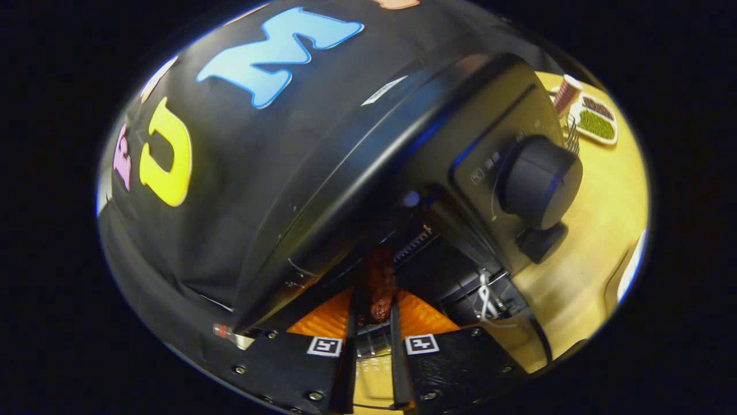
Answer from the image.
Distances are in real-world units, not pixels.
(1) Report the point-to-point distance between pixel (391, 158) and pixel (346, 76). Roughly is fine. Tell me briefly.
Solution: Somewhere around 34 centimeters.
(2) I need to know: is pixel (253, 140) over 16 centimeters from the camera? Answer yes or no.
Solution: Yes
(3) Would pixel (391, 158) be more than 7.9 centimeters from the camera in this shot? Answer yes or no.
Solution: No
